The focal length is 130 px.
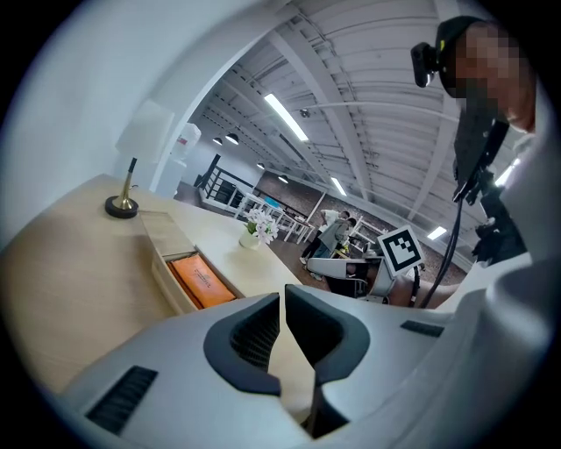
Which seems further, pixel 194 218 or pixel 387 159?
pixel 387 159

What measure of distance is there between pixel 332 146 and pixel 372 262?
3.711m

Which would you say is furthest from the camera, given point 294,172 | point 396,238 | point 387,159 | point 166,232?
point 294,172

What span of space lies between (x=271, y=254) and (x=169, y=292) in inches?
22.58

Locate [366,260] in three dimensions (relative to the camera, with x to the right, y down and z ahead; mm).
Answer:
(131, 59, 180)

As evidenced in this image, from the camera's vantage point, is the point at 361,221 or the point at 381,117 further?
the point at 361,221

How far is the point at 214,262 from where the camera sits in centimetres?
42.6

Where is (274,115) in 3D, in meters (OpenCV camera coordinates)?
(-0.170, -2.607, 2.692)

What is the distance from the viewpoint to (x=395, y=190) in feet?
9.812

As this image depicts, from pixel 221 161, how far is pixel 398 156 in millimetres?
5444

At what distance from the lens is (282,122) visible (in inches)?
113.47

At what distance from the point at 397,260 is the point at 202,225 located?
0.709 m

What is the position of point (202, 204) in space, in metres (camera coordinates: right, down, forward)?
(-1.920, -0.435, 2.931)

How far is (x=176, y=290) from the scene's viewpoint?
0.186m

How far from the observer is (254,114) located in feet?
10.811

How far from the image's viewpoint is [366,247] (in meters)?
0.219

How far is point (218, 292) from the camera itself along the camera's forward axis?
0.236 metres

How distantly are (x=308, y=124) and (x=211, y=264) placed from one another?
11.417ft

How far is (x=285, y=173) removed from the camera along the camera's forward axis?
5143 mm

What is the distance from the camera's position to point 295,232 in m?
4.421

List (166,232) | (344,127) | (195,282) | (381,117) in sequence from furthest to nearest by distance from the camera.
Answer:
(344,127) > (381,117) > (166,232) > (195,282)

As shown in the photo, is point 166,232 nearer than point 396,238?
No

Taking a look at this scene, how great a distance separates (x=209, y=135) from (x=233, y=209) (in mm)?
3338
